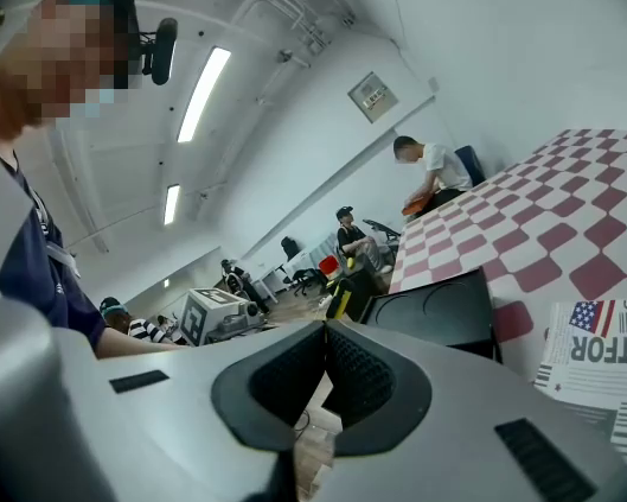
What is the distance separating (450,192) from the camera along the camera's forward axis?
1.22 meters

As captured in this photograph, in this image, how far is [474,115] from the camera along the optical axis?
989mm

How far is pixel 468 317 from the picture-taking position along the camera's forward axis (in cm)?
19.3

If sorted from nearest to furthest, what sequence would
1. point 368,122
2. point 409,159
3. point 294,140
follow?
point 409,159
point 368,122
point 294,140

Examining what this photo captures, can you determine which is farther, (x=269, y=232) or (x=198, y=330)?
(x=269, y=232)

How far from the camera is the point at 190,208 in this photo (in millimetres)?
4055

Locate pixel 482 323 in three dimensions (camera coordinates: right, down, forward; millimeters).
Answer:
(213, 99, 168)

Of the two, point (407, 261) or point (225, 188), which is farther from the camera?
point (225, 188)

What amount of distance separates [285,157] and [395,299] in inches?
119.78

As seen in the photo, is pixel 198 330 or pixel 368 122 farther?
pixel 368 122

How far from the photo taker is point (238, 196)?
3782 mm

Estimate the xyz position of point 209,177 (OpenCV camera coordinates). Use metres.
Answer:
(-2.285, -1.538, 3.416)

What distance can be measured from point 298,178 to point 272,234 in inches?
60.57

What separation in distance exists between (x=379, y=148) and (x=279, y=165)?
1.73 m

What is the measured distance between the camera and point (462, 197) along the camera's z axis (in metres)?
0.62

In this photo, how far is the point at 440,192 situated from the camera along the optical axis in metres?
1.37

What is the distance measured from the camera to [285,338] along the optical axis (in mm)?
95

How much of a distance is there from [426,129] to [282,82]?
2.19 metres

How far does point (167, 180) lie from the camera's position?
2.73 m

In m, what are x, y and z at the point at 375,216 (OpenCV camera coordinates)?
(0.970, -0.534, 2.679)

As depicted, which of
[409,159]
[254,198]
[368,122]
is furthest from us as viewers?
[254,198]

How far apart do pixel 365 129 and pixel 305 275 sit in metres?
2.88

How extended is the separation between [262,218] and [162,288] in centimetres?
359.5
